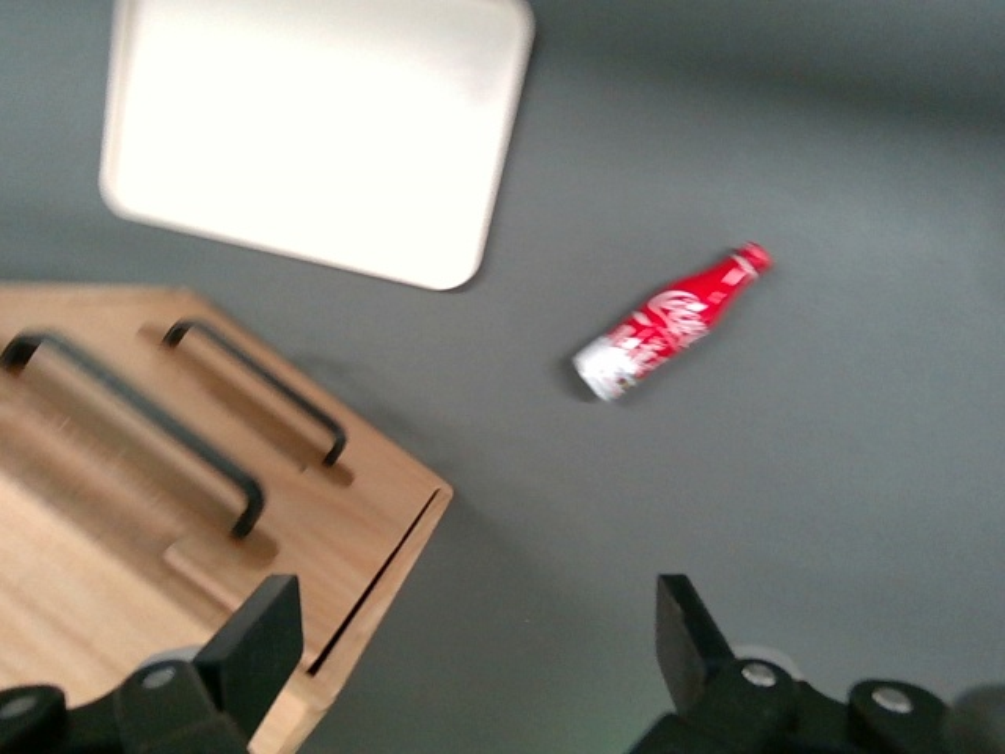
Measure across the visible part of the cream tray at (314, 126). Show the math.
Actual size ≈ 40.2 cm
Edge pixels: (106, 112), (508, 148)
Size in the image = sqrt((508 - 106)^2 + (148 - 112)^2) = 404 px
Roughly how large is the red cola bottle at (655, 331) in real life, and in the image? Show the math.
Actual size ≈ 19.4 cm
Edge pixels: (586, 382), (765, 252)
Size in the image = sqrt((765 - 586)^2 + (382 - 252)^2) = 221 px
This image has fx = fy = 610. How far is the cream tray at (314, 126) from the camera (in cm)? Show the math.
Depth = focal length * actual size / size in the image = 610 * 40.2 / 404 = 60.7 cm
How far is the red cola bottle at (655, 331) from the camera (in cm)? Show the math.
Depth = focal length * actual size / size in the image = 610 * 19.4 / 221 = 53.5 cm
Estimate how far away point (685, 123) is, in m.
0.546
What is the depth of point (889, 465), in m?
0.577
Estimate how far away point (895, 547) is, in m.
0.589
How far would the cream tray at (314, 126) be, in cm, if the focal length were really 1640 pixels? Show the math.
Depth = focal length * actual size / size in the image = 1640 * 40.2 / 404 = 163.2 cm
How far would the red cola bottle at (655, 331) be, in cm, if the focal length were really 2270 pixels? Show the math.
Depth = focal length * actual size / size in the image = 2270 * 19.4 / 221 = 199.3 cm
